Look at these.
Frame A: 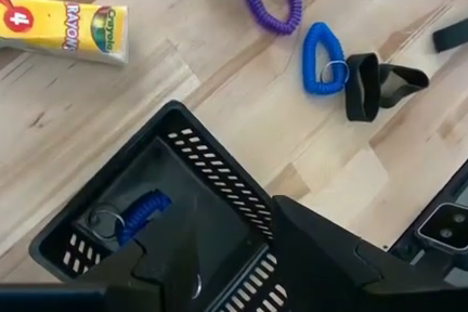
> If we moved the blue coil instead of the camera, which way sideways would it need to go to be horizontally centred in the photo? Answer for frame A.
left
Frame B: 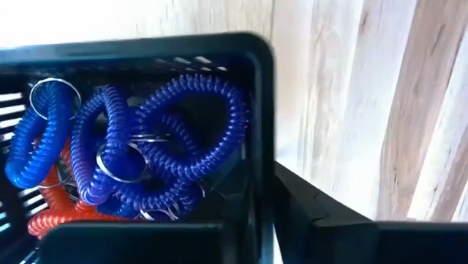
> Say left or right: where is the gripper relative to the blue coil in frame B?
right
